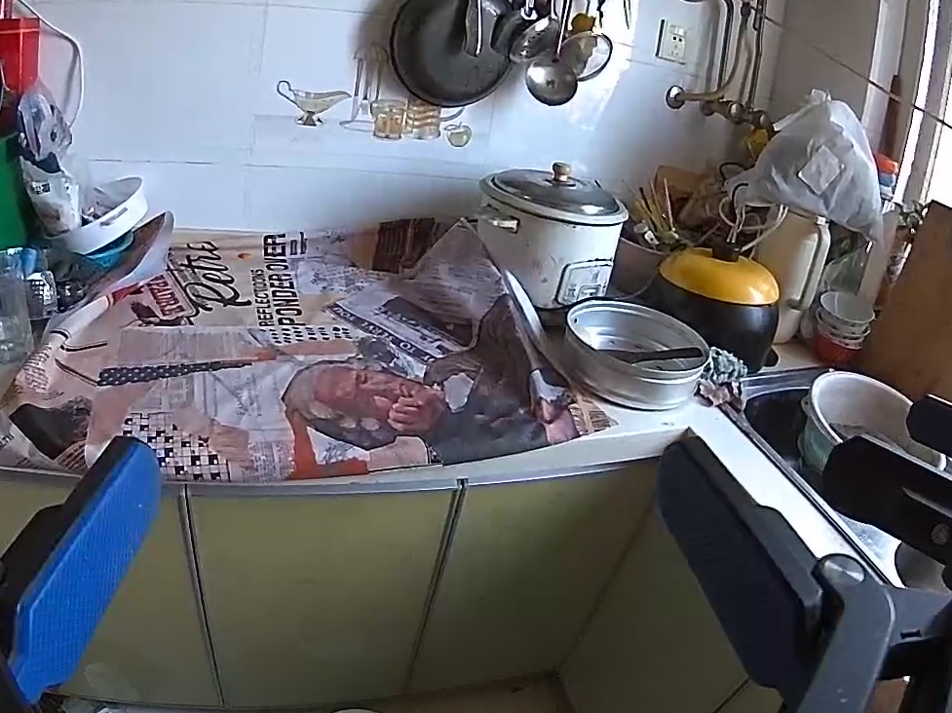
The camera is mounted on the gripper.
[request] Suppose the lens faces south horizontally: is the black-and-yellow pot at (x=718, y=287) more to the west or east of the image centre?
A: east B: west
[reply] B: west
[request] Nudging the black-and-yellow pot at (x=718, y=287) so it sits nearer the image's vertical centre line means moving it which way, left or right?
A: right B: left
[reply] B: left
